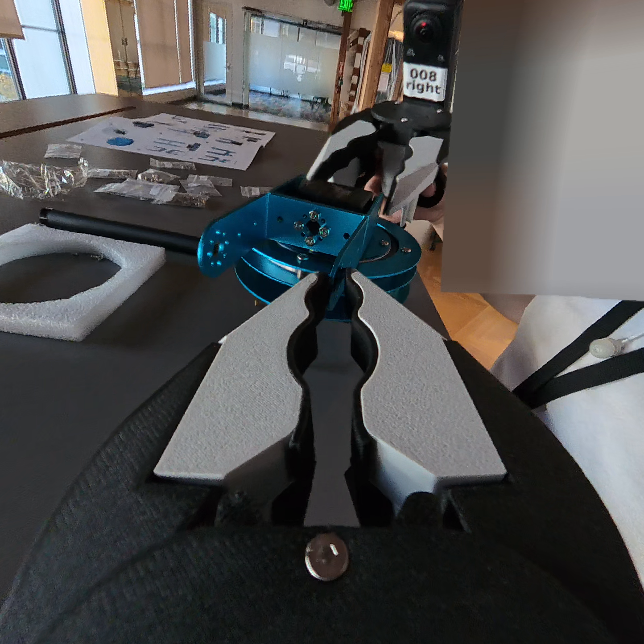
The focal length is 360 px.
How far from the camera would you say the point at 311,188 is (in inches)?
8.15

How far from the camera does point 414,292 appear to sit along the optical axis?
0.34 metres

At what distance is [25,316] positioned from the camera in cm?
22.0

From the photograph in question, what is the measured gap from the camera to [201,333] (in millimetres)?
251

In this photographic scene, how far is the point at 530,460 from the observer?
0.07m

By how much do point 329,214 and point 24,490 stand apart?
0.586 ft

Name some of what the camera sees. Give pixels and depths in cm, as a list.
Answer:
- dark table (49,387): 19.9 cm
- printed paper sheet (174,142): 66.2 cm
- blue U-shaped bracket (281,230): 19.0 cm

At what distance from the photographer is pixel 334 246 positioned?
7.23 inches

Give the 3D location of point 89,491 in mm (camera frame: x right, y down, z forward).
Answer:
(-40, 29, 66)

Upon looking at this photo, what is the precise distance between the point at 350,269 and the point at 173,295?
196mm

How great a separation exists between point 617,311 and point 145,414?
0.840ft

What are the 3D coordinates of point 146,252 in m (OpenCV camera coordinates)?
(-0.144, -0.060, 0.303)

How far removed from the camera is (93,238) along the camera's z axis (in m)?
0.31

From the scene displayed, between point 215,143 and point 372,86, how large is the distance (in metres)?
4.65

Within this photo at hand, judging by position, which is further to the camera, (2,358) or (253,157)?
(253,157)

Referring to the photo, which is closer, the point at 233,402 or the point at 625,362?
the point at 233,402

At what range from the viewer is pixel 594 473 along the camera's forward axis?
0.18 meters

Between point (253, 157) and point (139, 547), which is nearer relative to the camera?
point (139, 547)
